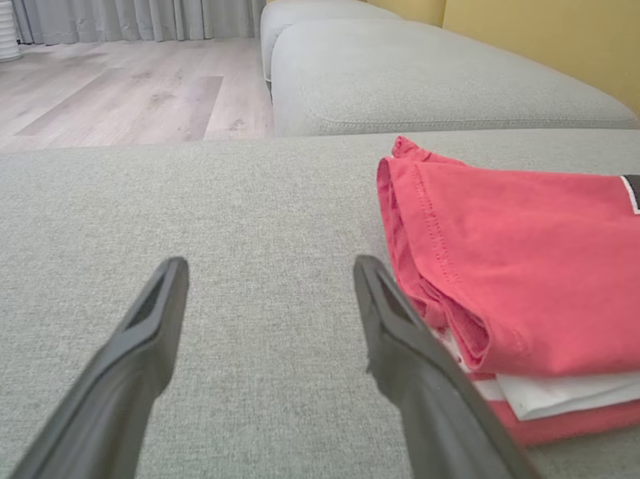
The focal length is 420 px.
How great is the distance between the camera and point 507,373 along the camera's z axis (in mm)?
166

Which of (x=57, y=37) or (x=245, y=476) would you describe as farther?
(x=57, y=37)

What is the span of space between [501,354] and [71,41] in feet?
13.32

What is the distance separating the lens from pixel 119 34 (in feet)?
10.65

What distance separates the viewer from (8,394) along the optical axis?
16.9cm

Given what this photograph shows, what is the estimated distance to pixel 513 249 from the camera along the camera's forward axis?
21.5 cm

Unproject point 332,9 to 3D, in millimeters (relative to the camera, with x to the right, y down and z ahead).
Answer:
(53, -972, 1778)

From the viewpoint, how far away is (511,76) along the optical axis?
0.76 meters

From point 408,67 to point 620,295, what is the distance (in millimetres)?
678

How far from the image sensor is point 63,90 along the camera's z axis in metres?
1.98

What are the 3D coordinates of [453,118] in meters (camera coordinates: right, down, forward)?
(0.193, -0.177, 0.643)

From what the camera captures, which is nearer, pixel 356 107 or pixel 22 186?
pixel 22 186

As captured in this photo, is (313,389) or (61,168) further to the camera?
(61,168)

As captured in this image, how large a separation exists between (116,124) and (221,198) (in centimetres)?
152.3

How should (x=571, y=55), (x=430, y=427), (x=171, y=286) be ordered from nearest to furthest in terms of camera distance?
(x=430, y=427) → (x=171, y=286) → (x=571, y=55)

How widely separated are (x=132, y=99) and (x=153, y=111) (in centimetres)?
22.0

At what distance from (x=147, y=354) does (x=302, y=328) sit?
0.14 m

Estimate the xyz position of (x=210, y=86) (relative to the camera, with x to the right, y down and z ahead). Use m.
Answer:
(-0.558, -0.783, 2.092)

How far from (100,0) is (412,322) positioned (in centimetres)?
397.2

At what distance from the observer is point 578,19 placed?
2.953ft

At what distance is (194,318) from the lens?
0.687ft

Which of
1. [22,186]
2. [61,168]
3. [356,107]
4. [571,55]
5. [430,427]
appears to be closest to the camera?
[430,427]

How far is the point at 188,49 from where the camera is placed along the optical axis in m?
2.93
